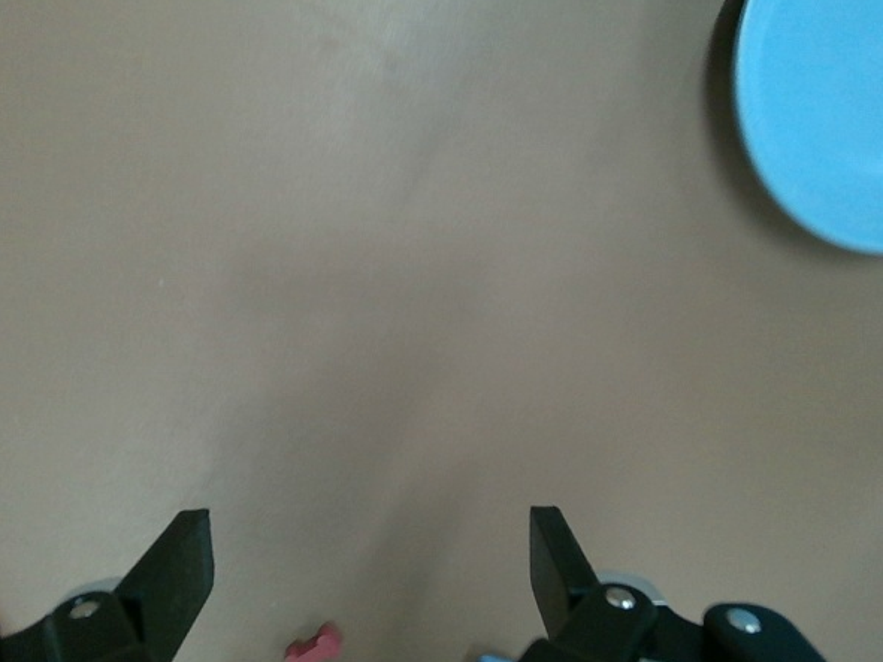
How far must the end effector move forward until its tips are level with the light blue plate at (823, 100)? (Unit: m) 0.158 metres
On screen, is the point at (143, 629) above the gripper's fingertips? no
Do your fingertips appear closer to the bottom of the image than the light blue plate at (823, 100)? yes
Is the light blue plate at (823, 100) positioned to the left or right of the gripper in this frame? right
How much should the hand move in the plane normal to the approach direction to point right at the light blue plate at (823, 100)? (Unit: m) right by 0.234 metres / up by 0.155 metres
